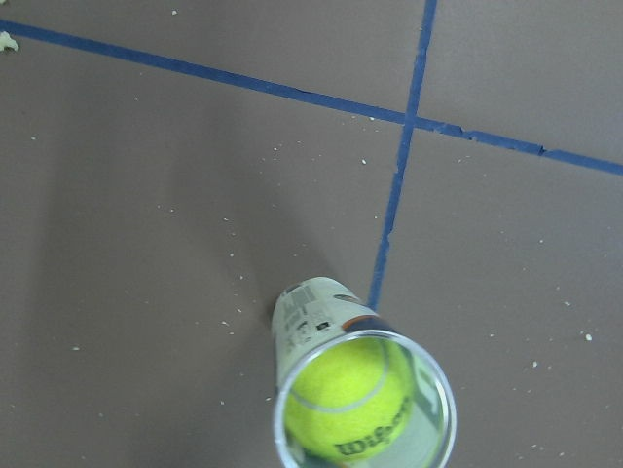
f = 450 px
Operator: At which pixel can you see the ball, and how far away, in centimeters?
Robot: (350, 400), 25.8 cm
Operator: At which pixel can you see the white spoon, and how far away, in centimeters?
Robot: No white spoon in this image
